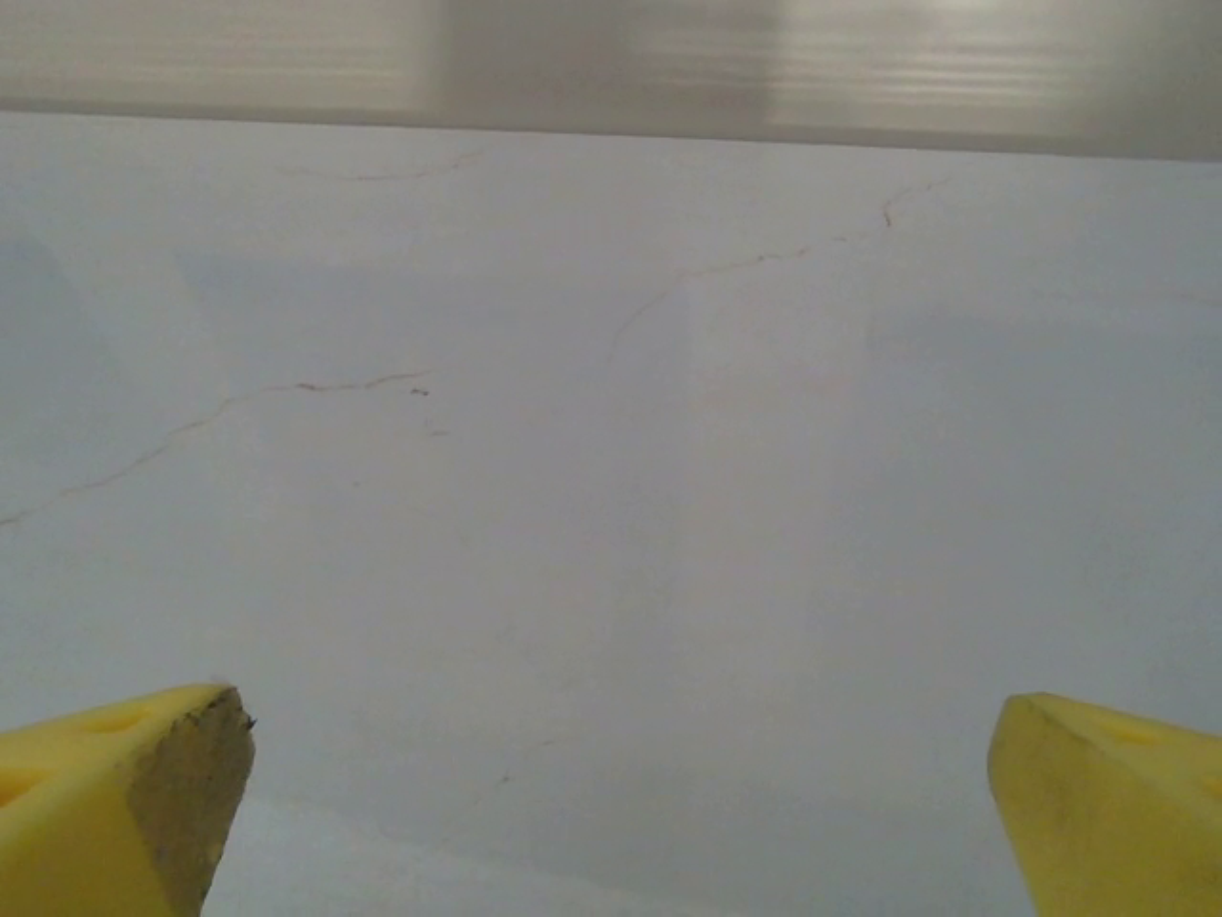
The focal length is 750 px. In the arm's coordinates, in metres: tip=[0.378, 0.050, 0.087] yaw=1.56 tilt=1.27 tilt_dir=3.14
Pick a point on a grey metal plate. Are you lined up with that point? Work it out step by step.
Grey metal plate: at (1100, 77)
Where the gripper would land if it went straight down: (629, 906)
Gap right in the picture ≈ 0.244 m
Gap up in the picture ≈ 0.361 m
Picture right, in the arm's axes = (cos(yaw), sin(yaw)) = (cos(1.56), sin(1.56)) = (0.011, 1.000)
Picture up, in the arm's axes = (-sin(yaw), cos(yaw)) = (-1.000, 0.011)
Move = gap right * picture right + gap up * picture up = 0.244 * (0.011, 1.000) + 0.361 * (-1.000, 0.011) = (-0.358, 0.248) m
Goal = tip + move = (0.378, 0.050) + (-0.358, 0.248) = (0.020, 0.298) m
Distance to move = sqrt((-0.358)^2 + 0.248^2) = 0.436 m
Lined up (within 0.02 m)? 0.436 >= 0.02, so no
